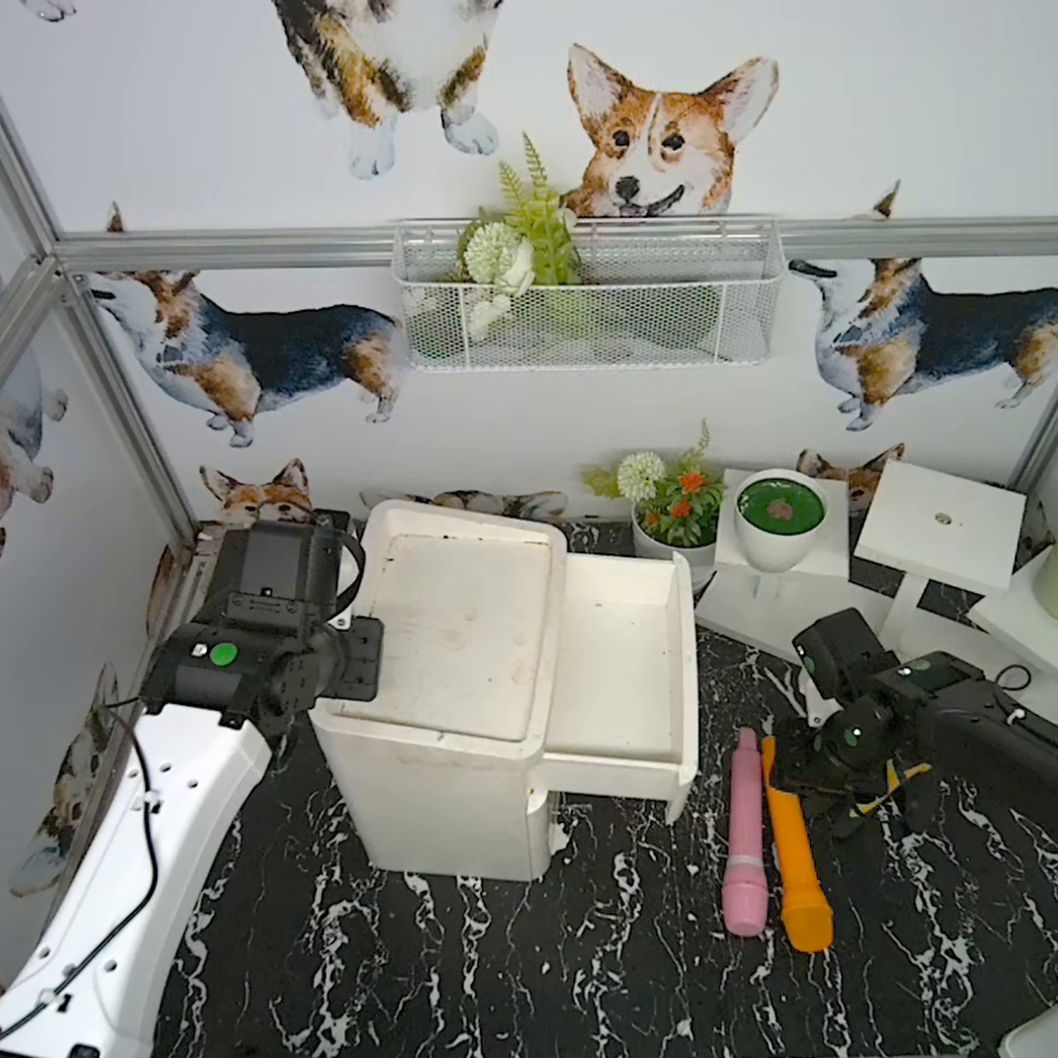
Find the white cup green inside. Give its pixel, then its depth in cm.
(778, 515), 92.6 cm
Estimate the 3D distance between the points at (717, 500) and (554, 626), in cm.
31.1
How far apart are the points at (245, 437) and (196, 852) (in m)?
0.811
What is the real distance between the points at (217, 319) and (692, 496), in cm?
59.5
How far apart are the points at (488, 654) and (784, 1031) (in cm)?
45.0
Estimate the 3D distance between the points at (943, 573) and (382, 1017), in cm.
69.8
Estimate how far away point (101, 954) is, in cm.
41.3
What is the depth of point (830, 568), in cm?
98.2
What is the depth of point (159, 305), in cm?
100.4
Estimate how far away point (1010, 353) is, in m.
1.080
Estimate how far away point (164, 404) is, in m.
1.107
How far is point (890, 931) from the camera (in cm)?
87.3
